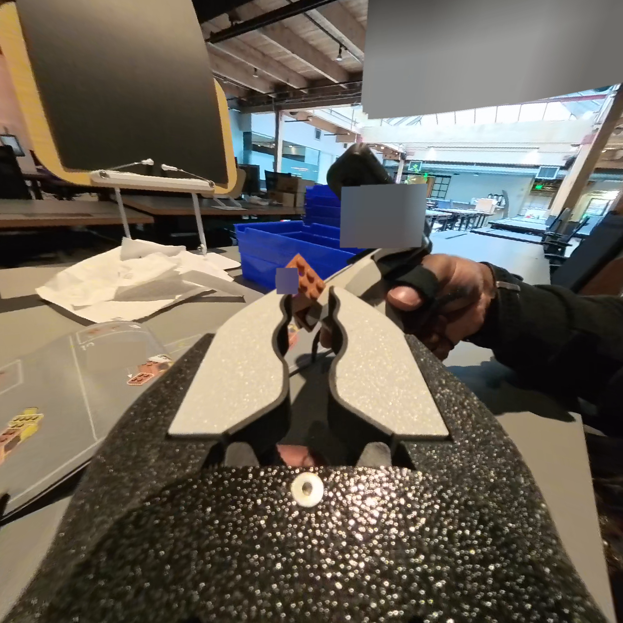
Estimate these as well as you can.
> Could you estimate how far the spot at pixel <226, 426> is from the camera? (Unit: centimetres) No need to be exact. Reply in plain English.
From where the picture was taken, the spot at pixel <226, 426> is about 6 centimetres away.
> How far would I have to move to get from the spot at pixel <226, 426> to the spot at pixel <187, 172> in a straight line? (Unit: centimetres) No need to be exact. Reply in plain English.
The real-world distance between the spot at pixel <226, 426> and the spot at pixel <187, 172> is approximately 62 centimetres.
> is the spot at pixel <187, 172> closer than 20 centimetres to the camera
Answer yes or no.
no
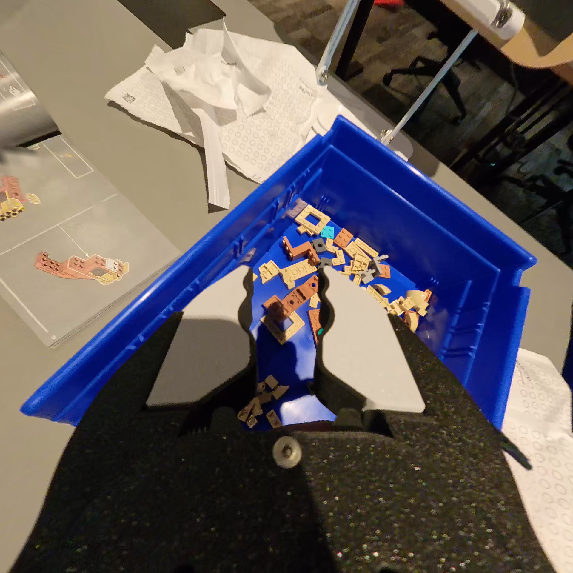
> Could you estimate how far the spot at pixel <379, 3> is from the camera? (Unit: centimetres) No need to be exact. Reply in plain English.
From where the picture was taken, the spot at pixel <379, 3> is about 224 centimetres away.
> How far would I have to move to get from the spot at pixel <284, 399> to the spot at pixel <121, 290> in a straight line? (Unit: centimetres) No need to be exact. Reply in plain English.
The real-world distance between the spot at pixel <284, 399> and the spot at pixel <121, 290> is approximately 18 centimetres.
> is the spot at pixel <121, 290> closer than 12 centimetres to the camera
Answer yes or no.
no
